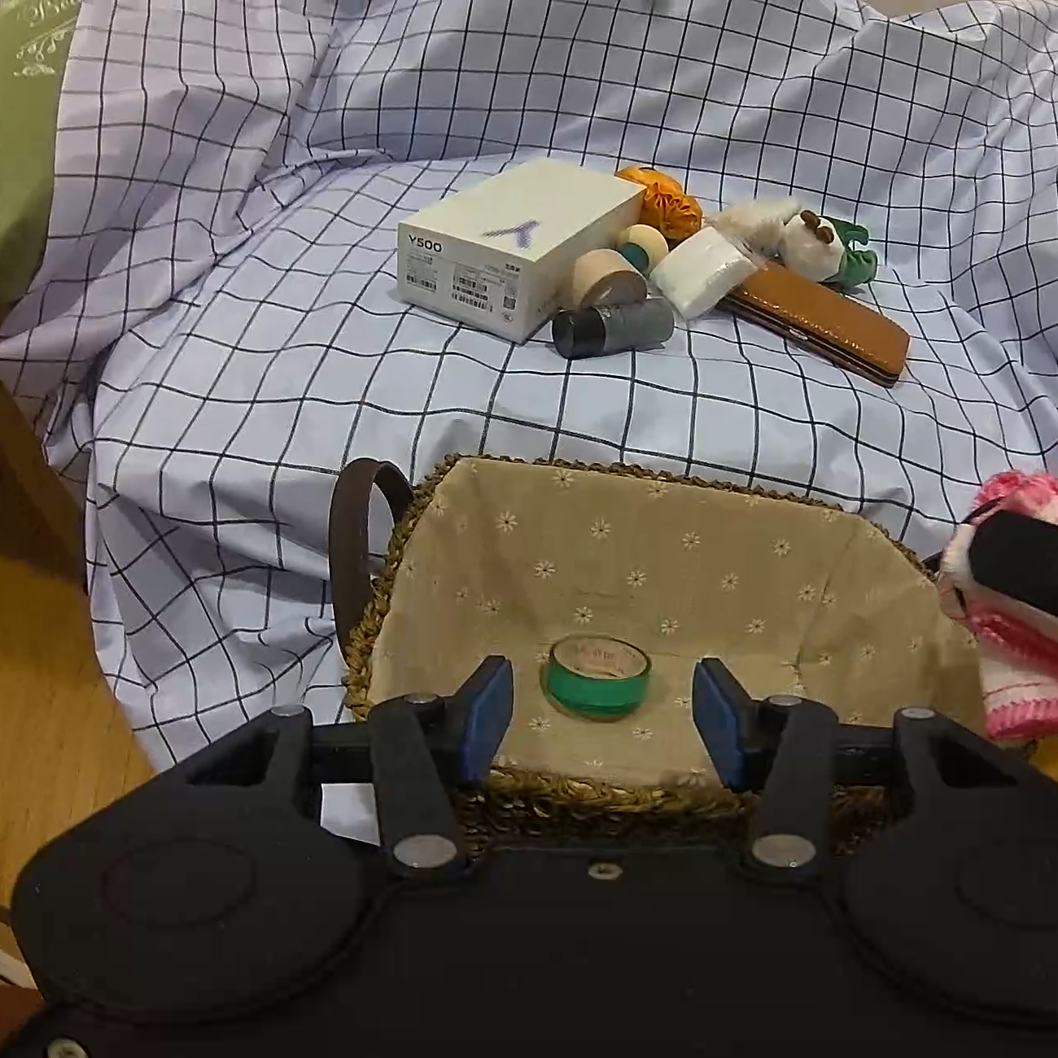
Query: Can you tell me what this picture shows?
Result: A black gripper reaches over a fabric-lined woven basket holding a roll of green tape, with a white box and various small items on a checked sheet behind it.
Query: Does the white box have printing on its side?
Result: Yes, there is text and barcodes printed on its side.
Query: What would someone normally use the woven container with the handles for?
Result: It is normally used for storing or carrying things.
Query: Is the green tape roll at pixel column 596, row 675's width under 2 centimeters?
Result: no
